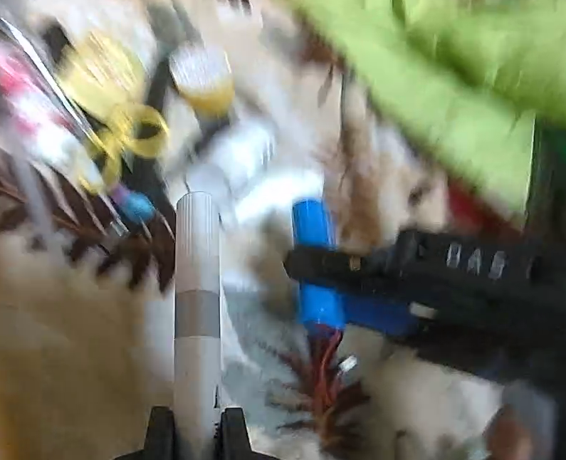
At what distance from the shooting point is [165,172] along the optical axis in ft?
0.851

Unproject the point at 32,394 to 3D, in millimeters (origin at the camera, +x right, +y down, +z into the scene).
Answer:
(-103, 67, 151)

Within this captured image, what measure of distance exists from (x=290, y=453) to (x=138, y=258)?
0.137m

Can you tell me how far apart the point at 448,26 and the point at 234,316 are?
1.530ft

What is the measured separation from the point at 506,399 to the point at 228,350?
0.148 m

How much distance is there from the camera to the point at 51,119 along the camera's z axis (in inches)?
8.73

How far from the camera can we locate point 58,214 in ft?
0.658

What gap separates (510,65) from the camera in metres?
0.461

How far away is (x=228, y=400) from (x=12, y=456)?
115 mm

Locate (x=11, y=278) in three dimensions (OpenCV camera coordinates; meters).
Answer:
(-0.120, 0.018, 0.168)

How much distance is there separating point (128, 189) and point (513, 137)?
471 millimetres

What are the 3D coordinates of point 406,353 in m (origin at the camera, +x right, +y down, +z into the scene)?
(0.103, 0.096, 0.339)

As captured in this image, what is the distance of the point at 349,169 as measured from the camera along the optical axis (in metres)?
0.422

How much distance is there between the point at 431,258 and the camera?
0.177 m

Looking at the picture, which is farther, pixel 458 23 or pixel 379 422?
pixel 458 23

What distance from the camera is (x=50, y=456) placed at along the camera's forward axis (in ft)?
0.470

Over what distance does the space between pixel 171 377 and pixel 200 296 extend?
0.361 feet

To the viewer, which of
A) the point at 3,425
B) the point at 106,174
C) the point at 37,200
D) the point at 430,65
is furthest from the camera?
the point at 430,65

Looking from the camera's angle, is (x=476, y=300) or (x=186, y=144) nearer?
(x=476, y=300)

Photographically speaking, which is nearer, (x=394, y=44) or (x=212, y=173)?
(x=212, y=173)

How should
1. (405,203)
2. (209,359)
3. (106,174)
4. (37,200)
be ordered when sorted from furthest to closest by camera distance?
1. (405,203)
2. (106,174)
3. (37,200)
4. (209,359)

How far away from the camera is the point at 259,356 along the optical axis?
0.244m

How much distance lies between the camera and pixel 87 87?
0.251m
